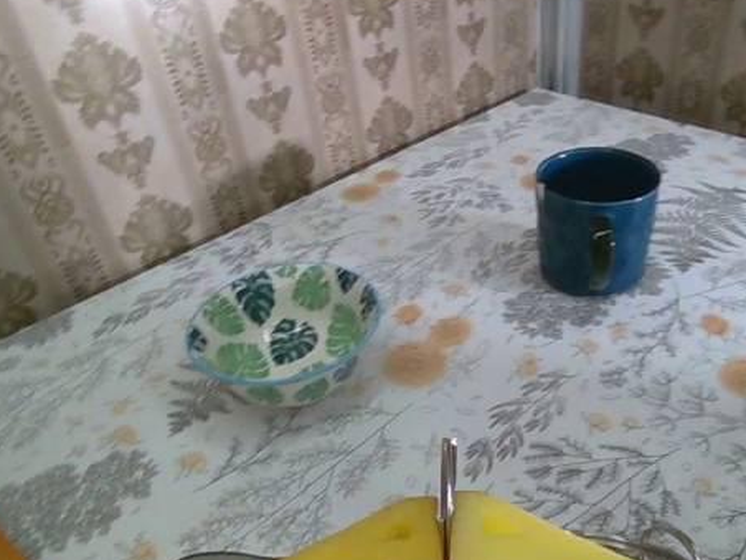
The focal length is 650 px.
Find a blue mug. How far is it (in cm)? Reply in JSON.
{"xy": [598, 250], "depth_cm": 42.2}
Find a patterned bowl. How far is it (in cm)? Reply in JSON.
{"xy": [283, 332], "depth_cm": 45.9}
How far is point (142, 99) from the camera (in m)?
0.529
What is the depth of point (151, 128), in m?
0.542
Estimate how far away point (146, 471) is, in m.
0.386
